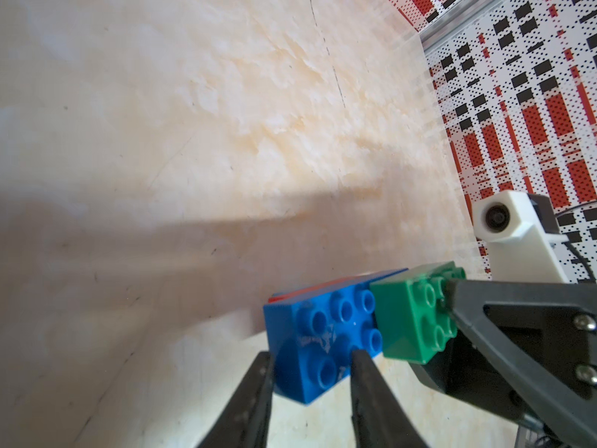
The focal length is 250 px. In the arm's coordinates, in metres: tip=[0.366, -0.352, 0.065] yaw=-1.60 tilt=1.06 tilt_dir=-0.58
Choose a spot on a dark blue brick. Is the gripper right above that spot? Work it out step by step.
Dark blue brick: at (321, 333)
Where the gripper would land: (310, 363)
Error right in the image ≈ -0.001 m
Error up in the image ≈ 0.010 m
Image right, in the arm's axes = (cos(yaw), sin(yaw)) = (cos(-1.60), sin(-1.60)) = (-0.029, -1.000)
Image up, in the arm's axes = (-sin(yaw), cos(yaw)) = (1.000, -0.029)
Move = error right × image right + error up × image up = -0.001 × (-0.029, -1.000) + 0.010 × (1.000, -0.029) = (0.010, 0.001) m
Goal = tip + move = (0.366, -0.352) + (0.010, 0.001) = (0.376, -0.351) m
Length of the move = √(0.010² + 0.001²) = 0.010 m
Lined up (within 0.02 m)? 0.010 < 0.02, so yes
